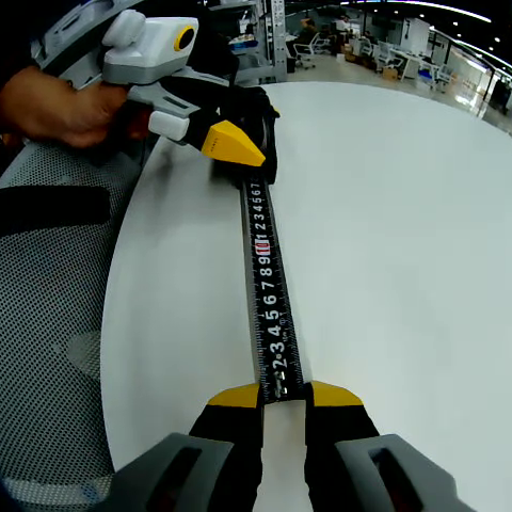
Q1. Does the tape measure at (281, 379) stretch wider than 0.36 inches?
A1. Yes

